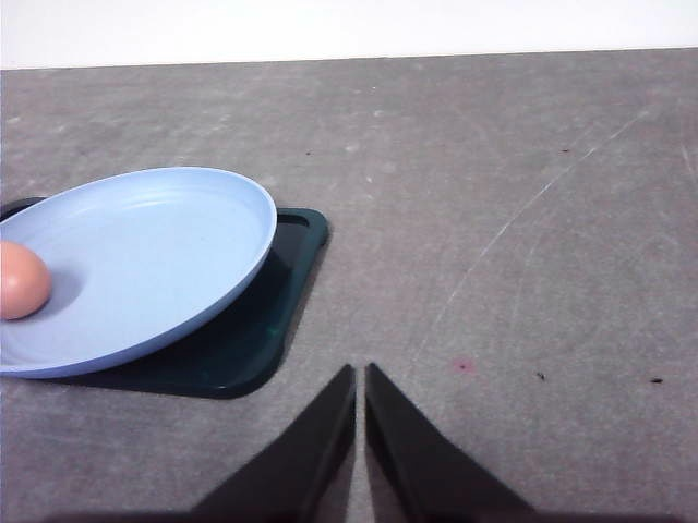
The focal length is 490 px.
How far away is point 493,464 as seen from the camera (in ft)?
0.69

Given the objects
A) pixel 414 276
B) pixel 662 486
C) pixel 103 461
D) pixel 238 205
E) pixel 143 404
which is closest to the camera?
pixel 662 486

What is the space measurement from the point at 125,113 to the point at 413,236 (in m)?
0.41

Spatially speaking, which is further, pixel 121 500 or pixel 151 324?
pixel 151 324

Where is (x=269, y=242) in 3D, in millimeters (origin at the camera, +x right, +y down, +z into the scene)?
(-51, -10, 286)

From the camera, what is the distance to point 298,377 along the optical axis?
253 mm

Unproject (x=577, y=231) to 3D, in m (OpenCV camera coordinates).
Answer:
(0.149, -0.020, 0.337)

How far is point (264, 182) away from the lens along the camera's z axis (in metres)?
0.42

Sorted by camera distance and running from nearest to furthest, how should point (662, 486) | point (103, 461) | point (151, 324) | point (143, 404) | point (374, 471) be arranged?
point (374, 471), point (662, 486), point (103, 461), point (143, 404), point (151, 324)

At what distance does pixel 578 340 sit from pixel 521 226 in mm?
107

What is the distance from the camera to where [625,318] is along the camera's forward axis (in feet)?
0.89

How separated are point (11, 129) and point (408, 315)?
53.0 cm

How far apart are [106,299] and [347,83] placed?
0.42 metres

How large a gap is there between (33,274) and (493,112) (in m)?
0.42

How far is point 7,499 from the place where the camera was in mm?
209

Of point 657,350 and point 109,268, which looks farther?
point 109,268

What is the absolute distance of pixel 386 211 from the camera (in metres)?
0.37

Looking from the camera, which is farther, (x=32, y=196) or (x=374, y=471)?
(x=32, y=196)

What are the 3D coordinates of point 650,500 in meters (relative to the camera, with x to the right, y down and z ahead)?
(0.115, 0.095, 0.194)

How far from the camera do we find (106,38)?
717 millimetres

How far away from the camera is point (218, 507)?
0.217ft

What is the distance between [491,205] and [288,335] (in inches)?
7.36

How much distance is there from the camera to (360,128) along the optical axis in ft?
1.63
